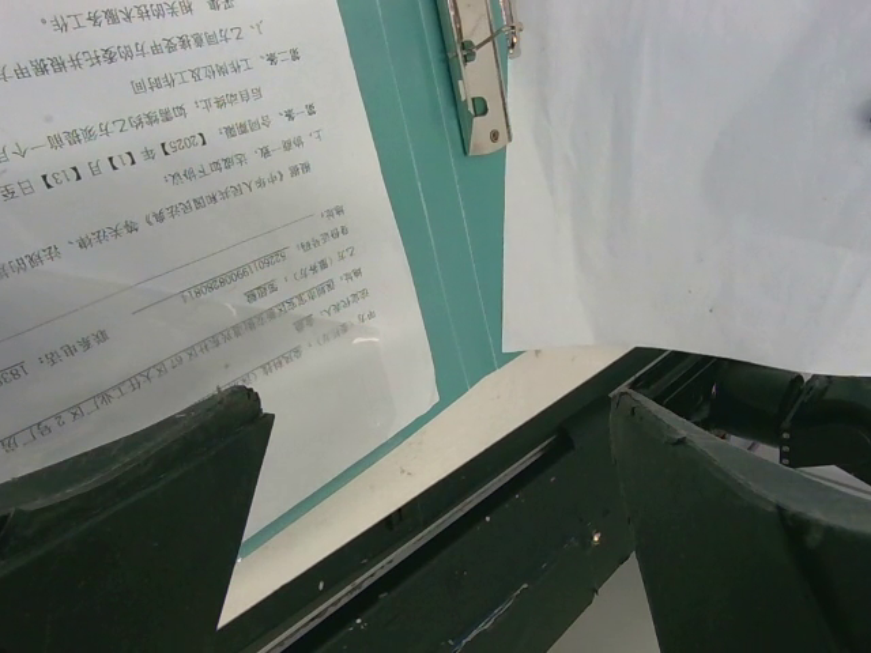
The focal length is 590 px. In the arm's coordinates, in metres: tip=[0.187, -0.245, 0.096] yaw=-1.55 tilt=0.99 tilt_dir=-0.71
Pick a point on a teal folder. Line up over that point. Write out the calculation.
Teal folder: at (442, 184)
Spot straight below the gripper: (270, 345)
Offset right in the image ≈ 0.082 m
Offset up in the image ≈ 0.057 m
Image right, in the arm's axes = (cos(yaw), sin(yaw)) = (cos(-1.55), sin(-1.55)) = (0.021, -1.000)
Image up, in the arm's axes = (-sin(yaw), cos(yaw)) = (1.000, 0.021)
Move = offset right · image right + offset up · image up = 0.082 · (0.021, -1.000) + 0.057 · (1.000, 0.021) = (0.059, -0.081) m
Goal = tip + move = (0.187, -0.245) + (0.059, -0.081) = (0.246, -0.326) m
Length of the move = √(0.059² + (-0.081)²) = 0.100 m
Lined up before the move (within 0.02 m)? 0.100 ≥ 0.02, so no
